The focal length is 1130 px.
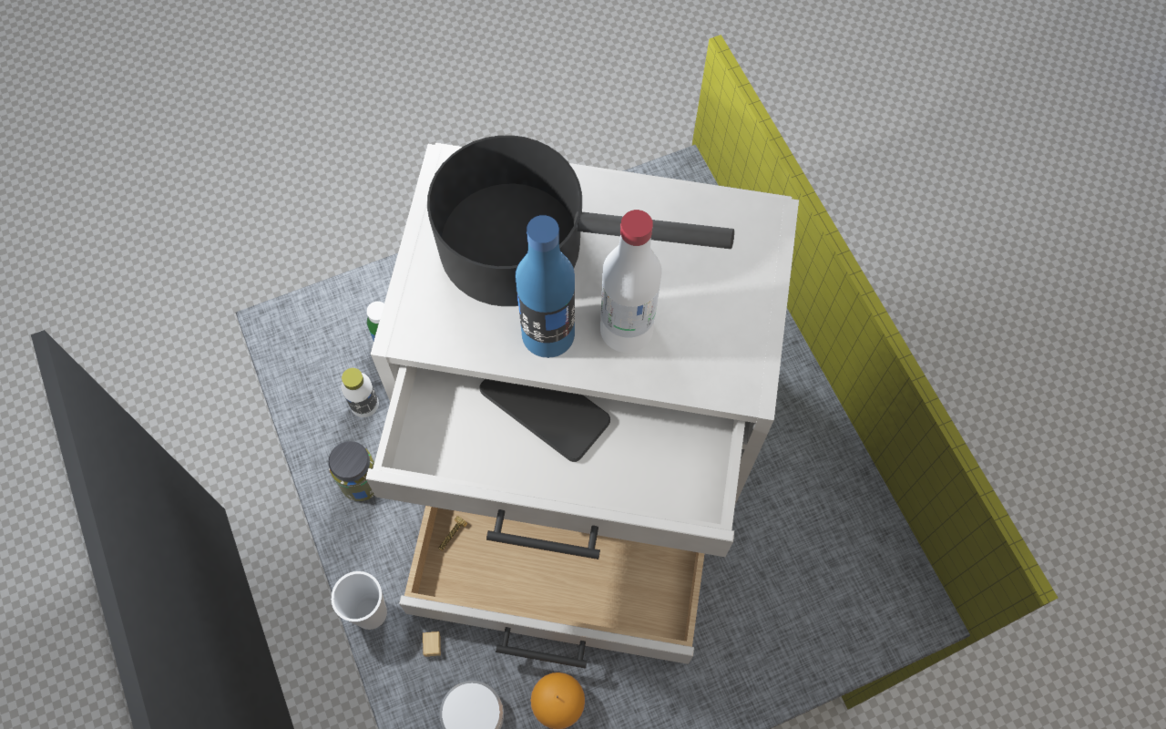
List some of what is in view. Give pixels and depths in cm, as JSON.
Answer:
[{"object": "jar", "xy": [352, 469], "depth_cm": 157.8}]

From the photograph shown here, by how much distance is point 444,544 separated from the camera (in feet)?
5.284

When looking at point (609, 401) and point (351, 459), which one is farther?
point (351, 459)

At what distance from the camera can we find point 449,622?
1598 millimetres

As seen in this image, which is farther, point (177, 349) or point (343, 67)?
point (343, 67)

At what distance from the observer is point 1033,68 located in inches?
117.62

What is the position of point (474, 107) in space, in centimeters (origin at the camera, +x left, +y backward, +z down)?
(28.3, -292.7, -66.8)

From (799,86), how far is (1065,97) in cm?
69.6

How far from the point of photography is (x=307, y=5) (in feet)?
10.031

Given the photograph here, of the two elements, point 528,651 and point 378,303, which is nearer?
point 528,651

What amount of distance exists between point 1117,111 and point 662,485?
2.243m

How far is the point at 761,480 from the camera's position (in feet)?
5.530

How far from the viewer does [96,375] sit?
261.8 cm

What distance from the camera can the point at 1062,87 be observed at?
2.965 metres

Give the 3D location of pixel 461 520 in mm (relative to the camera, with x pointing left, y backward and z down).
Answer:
(175, -1618, 224)

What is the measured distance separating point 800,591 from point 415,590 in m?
0.548

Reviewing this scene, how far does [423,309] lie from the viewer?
128.1cm

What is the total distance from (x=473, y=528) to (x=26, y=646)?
1301mm
